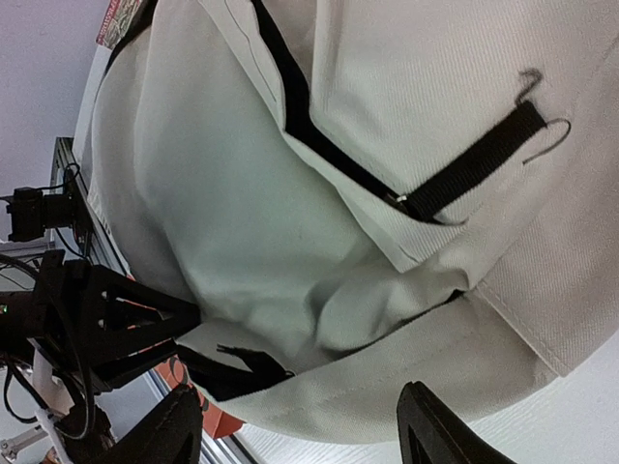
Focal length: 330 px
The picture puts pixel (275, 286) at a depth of 0.170 metres.
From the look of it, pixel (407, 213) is 0.104 metres from the camera.
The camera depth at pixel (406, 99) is 0.098 metres.
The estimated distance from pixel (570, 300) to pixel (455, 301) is 0.046 metres.
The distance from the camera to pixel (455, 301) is 0.121 metres.
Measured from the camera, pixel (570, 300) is 0.089 metres away.
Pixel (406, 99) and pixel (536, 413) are 0.181 metres apart.
